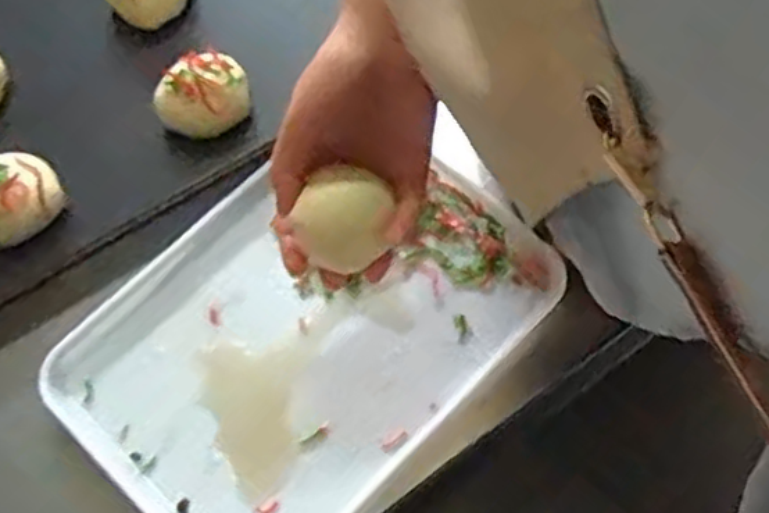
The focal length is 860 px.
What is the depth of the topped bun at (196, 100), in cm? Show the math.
Opposite edges: (152, 97), (251, 97)
Actual span ~ 7.6 cm
Span in pixels = 251 - 152 = 99 px
Depth = focal length * actual span / span in pixels = 860 * 7.6 / 99 = 66.0 cm
